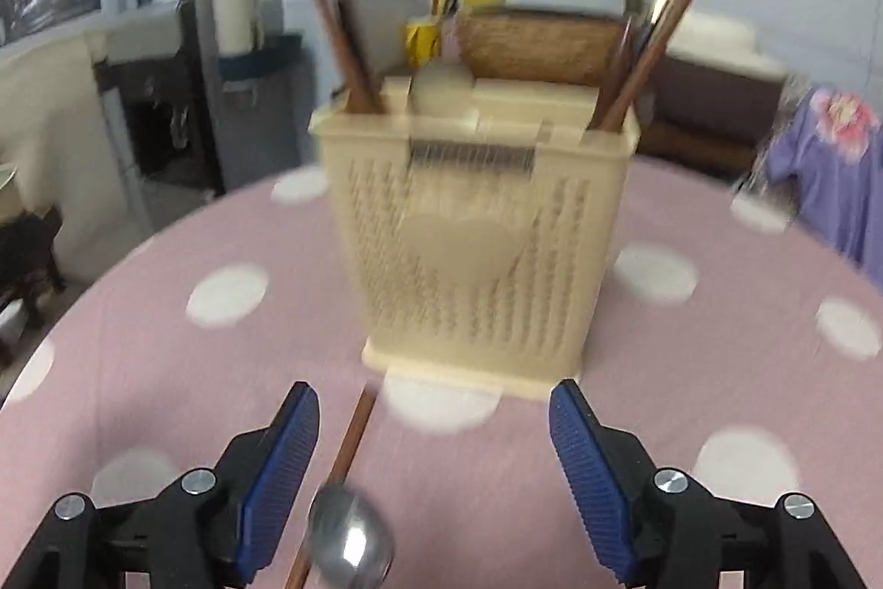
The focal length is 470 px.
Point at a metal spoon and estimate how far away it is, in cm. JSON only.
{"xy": [350, 545], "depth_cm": 17.6}
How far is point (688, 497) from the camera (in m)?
0.07
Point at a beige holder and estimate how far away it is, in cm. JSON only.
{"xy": [473, 225], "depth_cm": 20.5}
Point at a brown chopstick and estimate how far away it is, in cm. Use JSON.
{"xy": [300, 570], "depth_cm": 17.4}
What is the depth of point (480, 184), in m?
0.19
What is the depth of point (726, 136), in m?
0.60
